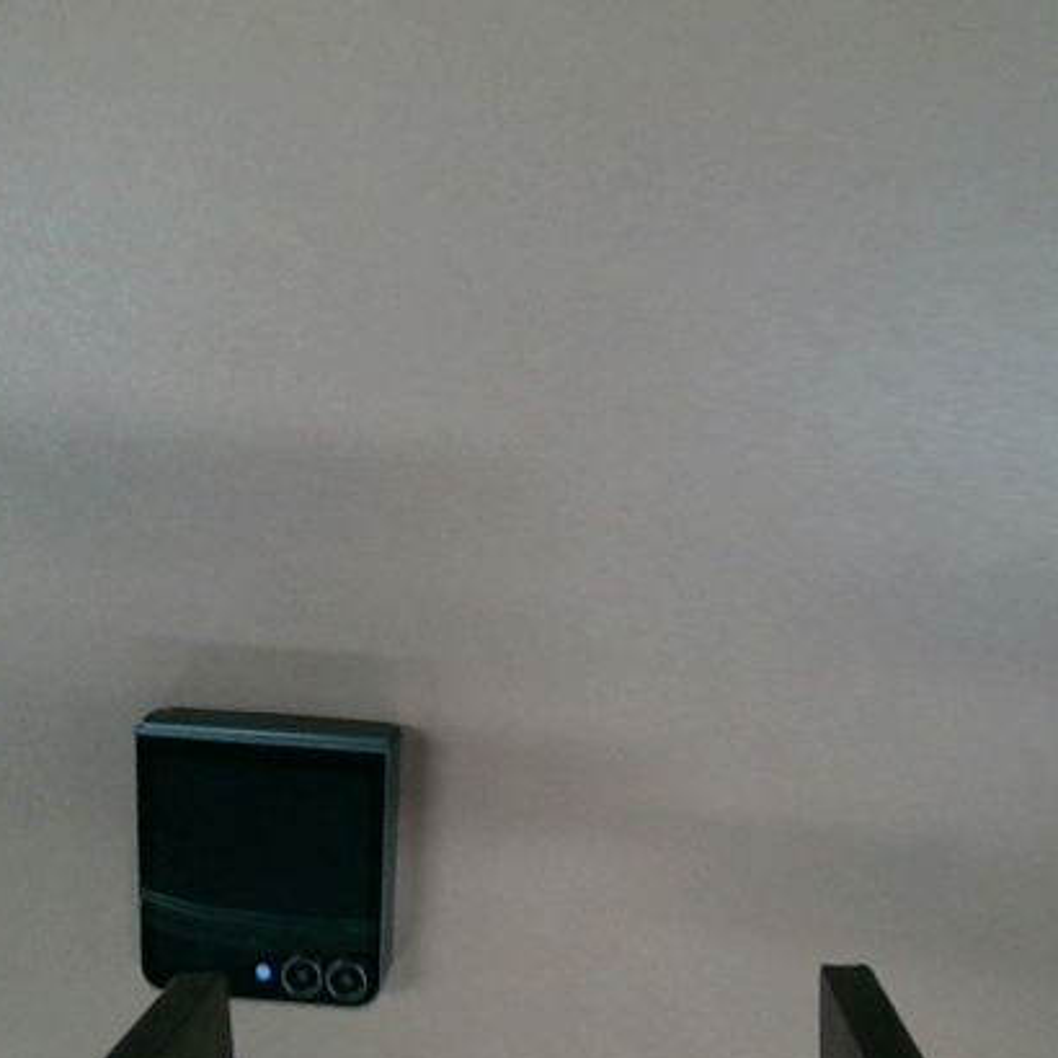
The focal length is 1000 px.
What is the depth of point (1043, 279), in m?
0.262
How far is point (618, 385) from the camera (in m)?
0.268
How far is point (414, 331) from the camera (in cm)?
26.6
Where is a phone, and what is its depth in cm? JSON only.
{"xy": [264, 860], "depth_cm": 27.7}
